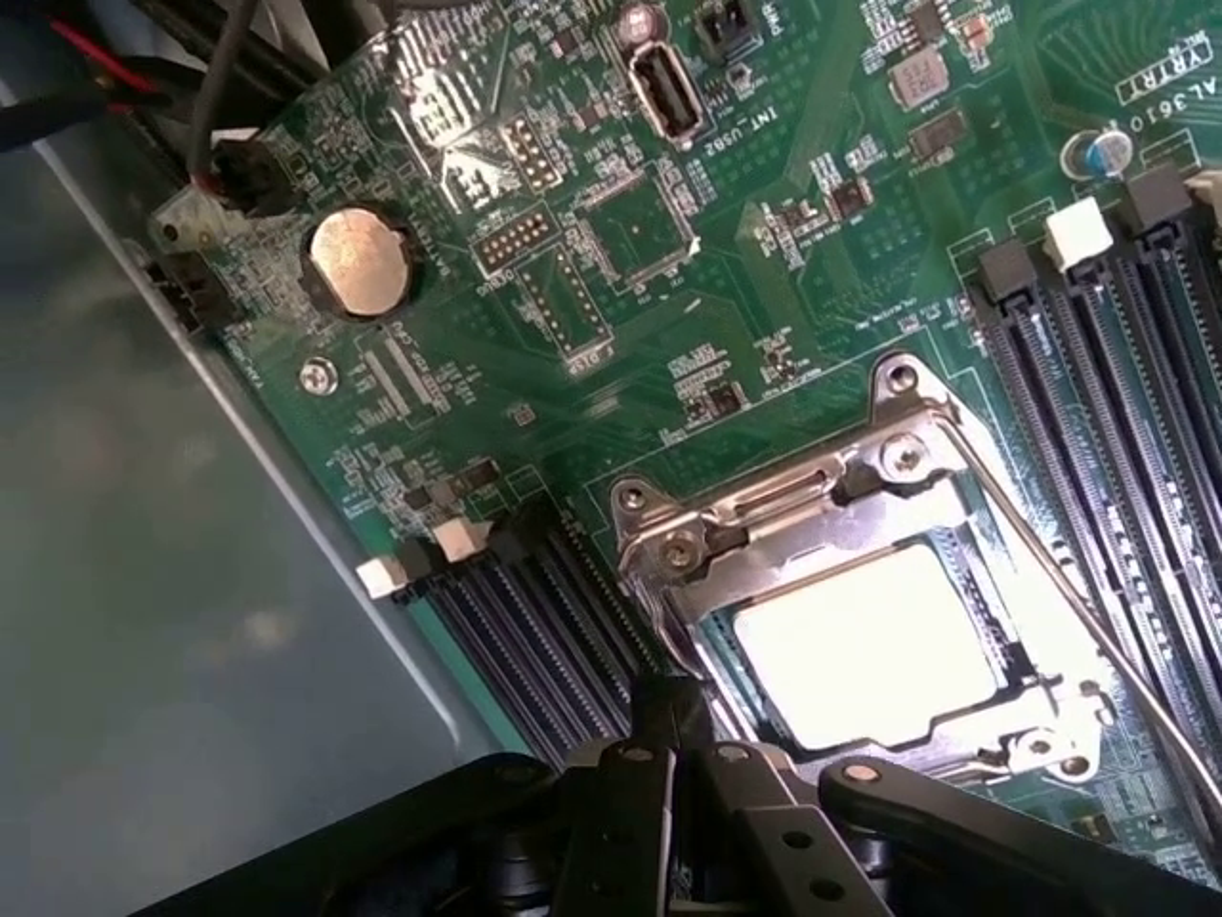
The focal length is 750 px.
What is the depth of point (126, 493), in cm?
16.8
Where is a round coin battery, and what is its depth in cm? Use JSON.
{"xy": [359, 260], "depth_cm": 14.2}
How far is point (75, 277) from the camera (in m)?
0.149
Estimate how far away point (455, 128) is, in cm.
13.5
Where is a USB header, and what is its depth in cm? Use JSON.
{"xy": [673, 90], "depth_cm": 11.3}
